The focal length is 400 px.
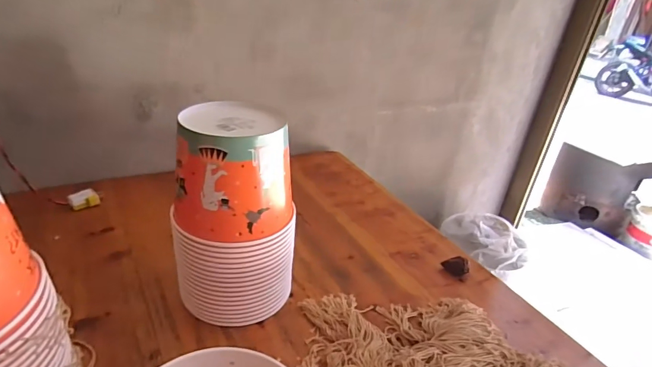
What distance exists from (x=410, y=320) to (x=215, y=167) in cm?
35.8

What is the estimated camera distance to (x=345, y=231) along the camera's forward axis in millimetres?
760

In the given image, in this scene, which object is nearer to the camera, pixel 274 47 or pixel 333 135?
pixel 274 47

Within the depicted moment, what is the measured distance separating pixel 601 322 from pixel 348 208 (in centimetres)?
115.6

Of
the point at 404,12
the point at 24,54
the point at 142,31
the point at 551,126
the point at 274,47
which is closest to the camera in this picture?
the point at 24,54

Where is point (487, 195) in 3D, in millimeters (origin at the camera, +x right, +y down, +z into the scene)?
(622, 47, 1553)

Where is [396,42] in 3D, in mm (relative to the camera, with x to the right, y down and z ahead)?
(186, -373, 1069)

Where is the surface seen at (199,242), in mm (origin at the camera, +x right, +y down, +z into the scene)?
(-157, 73, 502)

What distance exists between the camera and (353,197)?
0.86 metres

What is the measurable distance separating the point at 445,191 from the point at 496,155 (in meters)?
0.23

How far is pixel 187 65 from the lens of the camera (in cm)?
81.6

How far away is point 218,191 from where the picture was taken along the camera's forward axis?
464mm

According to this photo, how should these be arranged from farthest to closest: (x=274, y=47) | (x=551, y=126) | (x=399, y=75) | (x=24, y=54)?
(x=551, y=126), (x=399, y=75), (x=274, y=47), (x=24, y=54)

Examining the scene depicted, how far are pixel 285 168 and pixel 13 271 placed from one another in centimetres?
29.4

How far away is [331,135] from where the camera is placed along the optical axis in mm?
1063

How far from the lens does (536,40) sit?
4.226ft

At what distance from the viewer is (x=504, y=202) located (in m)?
1.63

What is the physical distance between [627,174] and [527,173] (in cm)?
134.0

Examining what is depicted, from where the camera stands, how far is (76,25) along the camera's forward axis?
69.5 cm

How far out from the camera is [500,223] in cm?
134.2

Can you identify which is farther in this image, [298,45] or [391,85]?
[391,85]

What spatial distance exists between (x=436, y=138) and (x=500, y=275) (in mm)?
469

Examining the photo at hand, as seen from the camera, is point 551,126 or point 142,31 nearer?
point 142,31
